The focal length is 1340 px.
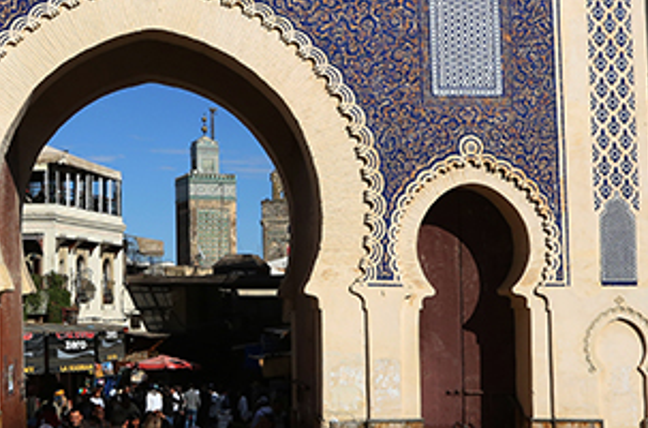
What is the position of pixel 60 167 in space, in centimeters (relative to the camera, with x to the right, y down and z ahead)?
(-855, -147, 4307)

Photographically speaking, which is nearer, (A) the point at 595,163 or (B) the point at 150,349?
(A) the point at 595,163

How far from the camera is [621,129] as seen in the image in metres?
12.2

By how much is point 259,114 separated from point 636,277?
4053 mm

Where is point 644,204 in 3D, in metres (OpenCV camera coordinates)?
(2.78, -0.10, 12.19)

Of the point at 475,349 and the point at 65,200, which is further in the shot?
the point at 65,200

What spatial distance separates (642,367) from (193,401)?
459 inches

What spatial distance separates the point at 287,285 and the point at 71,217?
30976mm

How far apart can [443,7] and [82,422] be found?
15.9ft

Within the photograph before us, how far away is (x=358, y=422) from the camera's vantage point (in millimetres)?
11781

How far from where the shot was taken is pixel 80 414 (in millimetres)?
11783

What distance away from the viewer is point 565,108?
12.2 meters

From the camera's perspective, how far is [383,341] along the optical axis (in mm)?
11804

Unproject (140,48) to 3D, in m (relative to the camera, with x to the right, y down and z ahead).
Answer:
(-1.87, -1.69, 13.49)

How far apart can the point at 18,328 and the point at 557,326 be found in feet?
16.7

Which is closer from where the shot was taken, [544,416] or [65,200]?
[544,416]

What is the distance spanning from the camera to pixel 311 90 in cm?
1190

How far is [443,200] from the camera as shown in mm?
12612

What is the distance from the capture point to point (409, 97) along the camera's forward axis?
11996 millimetres

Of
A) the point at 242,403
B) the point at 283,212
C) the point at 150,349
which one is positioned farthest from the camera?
the point at 283,212

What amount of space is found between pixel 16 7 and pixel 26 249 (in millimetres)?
30770

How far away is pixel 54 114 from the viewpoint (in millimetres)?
13695

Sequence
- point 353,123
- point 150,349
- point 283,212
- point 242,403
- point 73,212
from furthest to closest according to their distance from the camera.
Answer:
1. point 283,212
2. point 73,212
3. point 150,349
4. point 242,403
5. point 353,123
